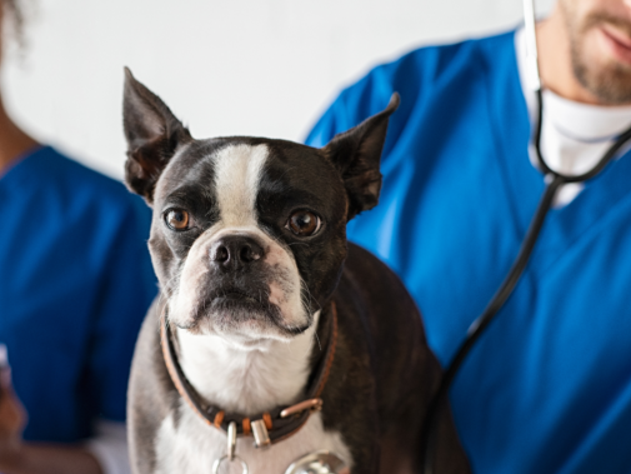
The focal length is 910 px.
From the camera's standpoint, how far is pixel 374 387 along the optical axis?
621mm

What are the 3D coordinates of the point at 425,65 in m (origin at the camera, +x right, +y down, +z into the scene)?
(0.13, -0.21, 1.11)

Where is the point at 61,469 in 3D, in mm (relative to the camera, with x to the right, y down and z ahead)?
(-378, 346, 1334)

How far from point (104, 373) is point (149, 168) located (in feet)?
3.02

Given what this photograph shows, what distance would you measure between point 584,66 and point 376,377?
536 mm

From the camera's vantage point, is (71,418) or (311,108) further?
(311,108)

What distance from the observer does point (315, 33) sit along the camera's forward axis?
1814 mm

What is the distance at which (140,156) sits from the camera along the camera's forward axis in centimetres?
57

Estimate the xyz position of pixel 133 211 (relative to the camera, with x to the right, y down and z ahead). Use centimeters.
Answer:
(-29, -4, 144)

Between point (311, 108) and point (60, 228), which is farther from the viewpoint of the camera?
point (311, 108)

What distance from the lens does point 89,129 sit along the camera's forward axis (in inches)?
77.3

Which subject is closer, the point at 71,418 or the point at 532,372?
the point at 532,372

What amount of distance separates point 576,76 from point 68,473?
0.90 metres

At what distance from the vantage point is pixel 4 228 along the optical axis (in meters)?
1.44

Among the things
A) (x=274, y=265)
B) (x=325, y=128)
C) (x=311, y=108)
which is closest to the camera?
(x=274, y=265)

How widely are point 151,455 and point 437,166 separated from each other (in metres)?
0.59

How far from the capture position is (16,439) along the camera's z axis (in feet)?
4.15

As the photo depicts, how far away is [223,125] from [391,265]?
85cm

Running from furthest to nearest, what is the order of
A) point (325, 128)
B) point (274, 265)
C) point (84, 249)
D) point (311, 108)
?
point (311, 108) → point (84, 249) → point (325, 128) → point (274, 265)

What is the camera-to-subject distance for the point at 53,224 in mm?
1438

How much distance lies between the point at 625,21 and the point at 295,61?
0.91 m

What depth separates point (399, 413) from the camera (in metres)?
0.71

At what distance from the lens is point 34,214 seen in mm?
1452
